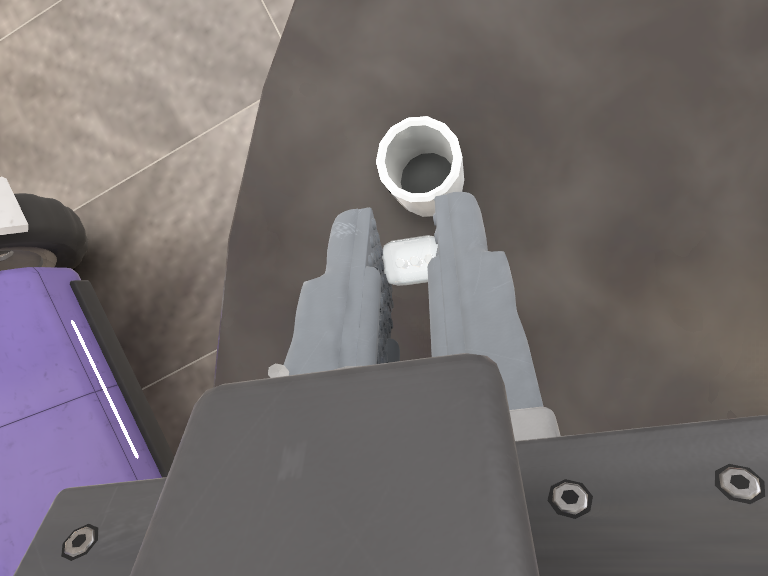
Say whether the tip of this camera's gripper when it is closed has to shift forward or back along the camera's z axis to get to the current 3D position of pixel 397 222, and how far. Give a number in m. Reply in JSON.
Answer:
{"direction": "forward", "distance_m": 0.096}

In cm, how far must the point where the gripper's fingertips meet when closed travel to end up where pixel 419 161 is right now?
9.9

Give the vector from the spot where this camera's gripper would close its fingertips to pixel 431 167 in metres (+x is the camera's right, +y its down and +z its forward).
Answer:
(0.013, -0.039, 0.089)

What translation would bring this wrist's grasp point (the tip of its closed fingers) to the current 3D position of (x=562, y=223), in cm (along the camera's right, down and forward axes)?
(6.7, -1.5, 8.5)

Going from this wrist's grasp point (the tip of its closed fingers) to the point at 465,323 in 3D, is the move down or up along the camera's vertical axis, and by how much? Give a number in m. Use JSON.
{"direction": "down", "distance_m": 0.018}

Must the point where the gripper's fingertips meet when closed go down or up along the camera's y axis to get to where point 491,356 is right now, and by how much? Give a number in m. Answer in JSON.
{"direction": "down", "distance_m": 0.023}

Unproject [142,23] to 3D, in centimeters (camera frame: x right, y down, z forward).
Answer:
(-37.0, -40.5, 88.9)

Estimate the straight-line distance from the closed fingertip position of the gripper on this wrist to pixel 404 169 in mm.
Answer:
99

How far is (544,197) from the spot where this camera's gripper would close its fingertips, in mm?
108

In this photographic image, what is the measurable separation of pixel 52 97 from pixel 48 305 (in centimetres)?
41.2

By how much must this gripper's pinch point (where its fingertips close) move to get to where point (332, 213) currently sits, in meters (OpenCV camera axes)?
(-0.030, -0.021, 0.100)

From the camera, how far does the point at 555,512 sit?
0.211 ft

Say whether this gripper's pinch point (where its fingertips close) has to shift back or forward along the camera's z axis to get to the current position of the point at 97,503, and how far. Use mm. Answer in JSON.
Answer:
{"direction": "back", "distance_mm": 79}

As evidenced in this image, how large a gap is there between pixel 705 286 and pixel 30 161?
3.266 ft

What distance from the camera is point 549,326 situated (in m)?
0.24

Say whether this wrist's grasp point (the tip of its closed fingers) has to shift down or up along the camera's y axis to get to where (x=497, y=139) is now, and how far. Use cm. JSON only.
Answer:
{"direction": "up", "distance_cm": 5.1}

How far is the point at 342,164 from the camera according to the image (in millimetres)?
257

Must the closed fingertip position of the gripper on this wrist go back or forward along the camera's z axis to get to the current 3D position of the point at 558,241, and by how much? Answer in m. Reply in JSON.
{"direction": "forward", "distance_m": 0.086}

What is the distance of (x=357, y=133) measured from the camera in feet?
0.84

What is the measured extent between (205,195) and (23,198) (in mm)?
245
